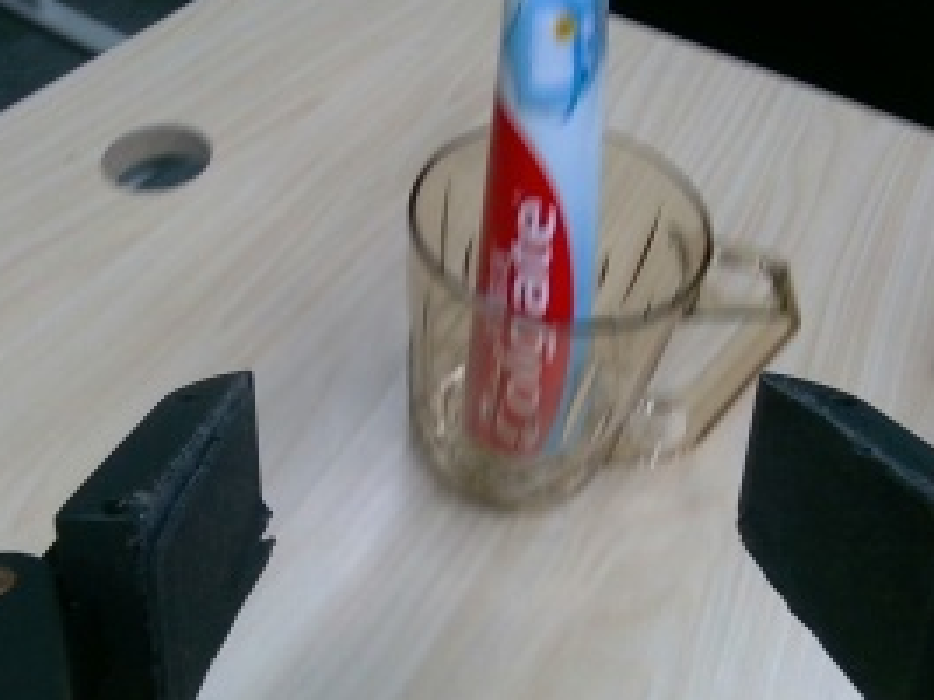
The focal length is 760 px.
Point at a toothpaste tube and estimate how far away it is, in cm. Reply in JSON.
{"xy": [536, 246], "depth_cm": 18.3}
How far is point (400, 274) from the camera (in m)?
0.32
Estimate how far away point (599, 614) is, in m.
0.23
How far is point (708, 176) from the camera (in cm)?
36.4
